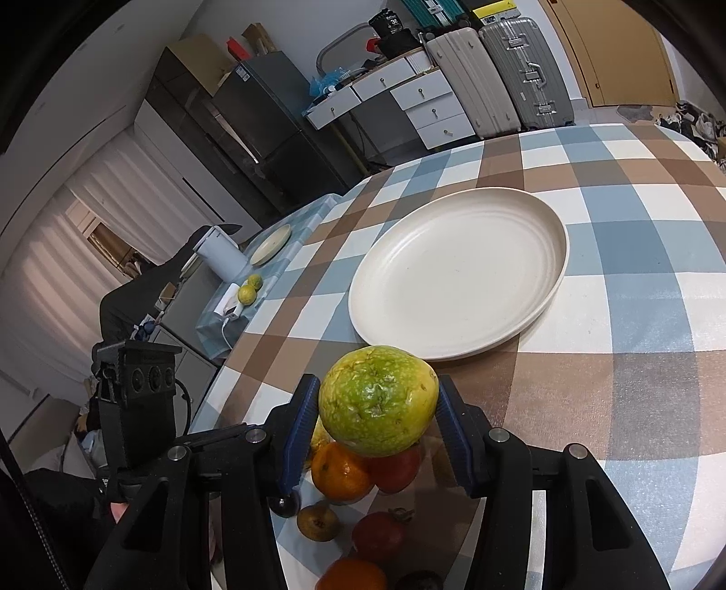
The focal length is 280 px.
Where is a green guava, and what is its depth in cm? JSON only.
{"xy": [376, 400], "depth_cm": 9.4}
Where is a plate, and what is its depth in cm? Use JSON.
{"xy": [276, 240], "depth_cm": 92.5}
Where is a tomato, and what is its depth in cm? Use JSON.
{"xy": [391, 474], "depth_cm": 13.8}
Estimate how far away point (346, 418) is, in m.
0.095
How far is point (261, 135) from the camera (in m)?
1.769
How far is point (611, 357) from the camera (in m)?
0.121
